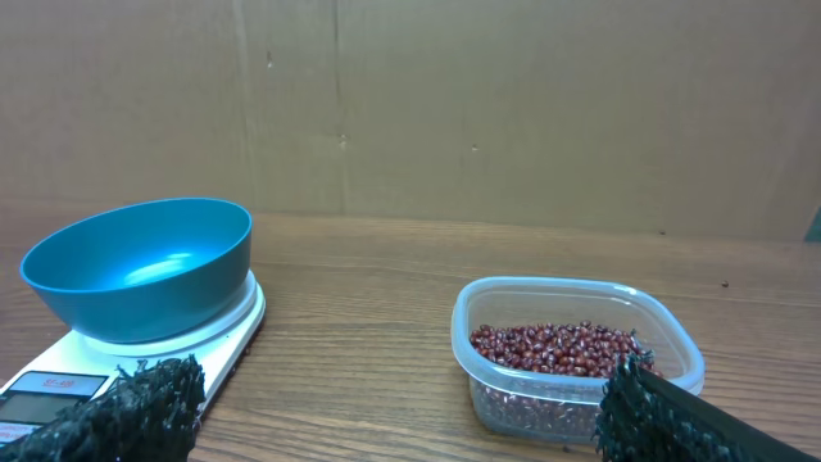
gripper lateral delta to the blue bowl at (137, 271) - left: 26.4 cm
sensor-to-blue bowl distance - 40.3 cm
the white scale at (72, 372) sideways correction - left: 25.8 cm
